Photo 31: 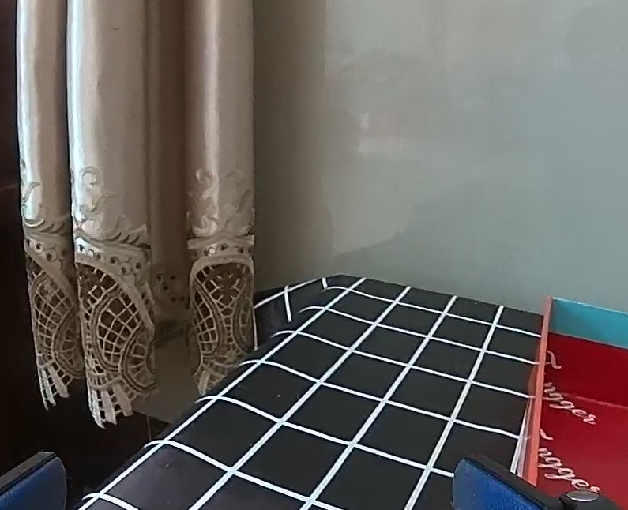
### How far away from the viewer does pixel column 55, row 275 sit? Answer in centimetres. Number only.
47.8

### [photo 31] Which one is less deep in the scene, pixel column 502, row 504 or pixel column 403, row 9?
pixel column 502, row 504

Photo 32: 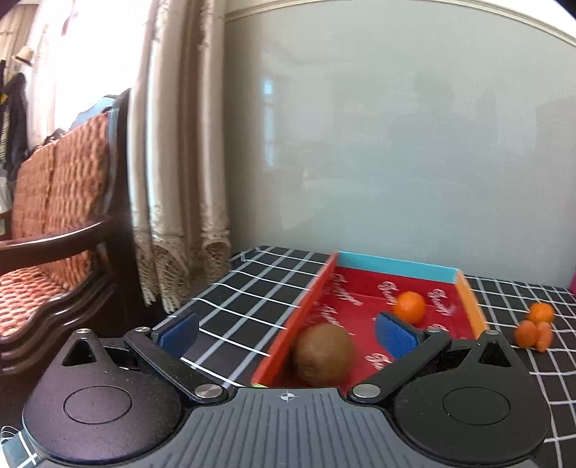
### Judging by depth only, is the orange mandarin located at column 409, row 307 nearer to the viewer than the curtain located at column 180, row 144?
yep

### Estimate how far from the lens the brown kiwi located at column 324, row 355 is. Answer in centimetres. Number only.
18.9

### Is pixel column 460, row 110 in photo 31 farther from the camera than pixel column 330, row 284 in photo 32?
yep

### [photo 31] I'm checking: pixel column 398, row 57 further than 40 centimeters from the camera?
yep

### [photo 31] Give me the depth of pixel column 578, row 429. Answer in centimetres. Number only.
29.2

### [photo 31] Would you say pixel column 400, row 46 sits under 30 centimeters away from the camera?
nope

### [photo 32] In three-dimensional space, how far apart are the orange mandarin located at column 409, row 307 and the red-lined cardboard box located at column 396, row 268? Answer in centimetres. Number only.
6.7

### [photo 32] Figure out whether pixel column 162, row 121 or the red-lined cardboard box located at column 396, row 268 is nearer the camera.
red-lined cardboard box located at column 396, row 268

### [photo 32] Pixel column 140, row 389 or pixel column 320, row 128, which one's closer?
pixel column 140, row 389

